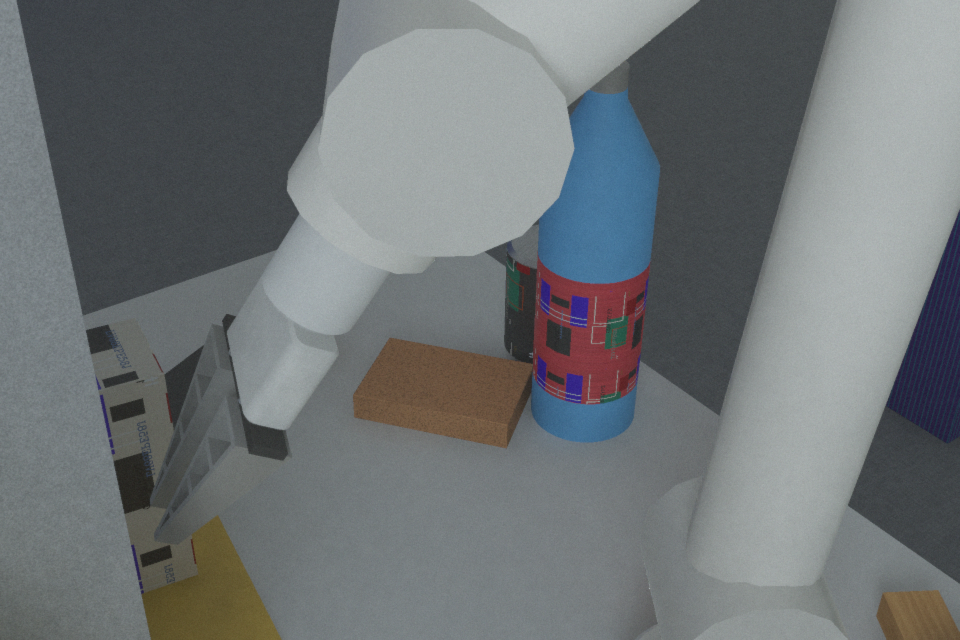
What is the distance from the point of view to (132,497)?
2.626ft

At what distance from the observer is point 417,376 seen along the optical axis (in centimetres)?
102.4

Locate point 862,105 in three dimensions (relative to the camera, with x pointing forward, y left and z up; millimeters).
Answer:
(499, -158, 89)

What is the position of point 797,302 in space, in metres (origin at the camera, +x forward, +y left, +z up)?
(0.555, -0.146, 0.008)

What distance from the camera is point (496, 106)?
460mm

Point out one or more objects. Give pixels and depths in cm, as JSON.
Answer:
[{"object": "bottle", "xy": [595, 271], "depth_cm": 90.0}]

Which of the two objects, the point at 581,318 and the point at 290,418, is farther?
the point at 581,318

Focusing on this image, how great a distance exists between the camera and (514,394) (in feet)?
3.297

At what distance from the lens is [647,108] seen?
3458 millimetres

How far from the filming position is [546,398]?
0.987 m

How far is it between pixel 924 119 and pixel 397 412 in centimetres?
58.8

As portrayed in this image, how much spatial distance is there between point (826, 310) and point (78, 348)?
32.2 centimetres

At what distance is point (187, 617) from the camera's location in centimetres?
83.1

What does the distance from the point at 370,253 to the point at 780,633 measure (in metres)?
0.309

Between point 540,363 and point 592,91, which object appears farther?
point 540,363

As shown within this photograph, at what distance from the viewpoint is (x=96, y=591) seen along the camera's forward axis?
1.665ft

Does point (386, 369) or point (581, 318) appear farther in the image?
point (386, 369)

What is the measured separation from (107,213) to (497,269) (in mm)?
1948
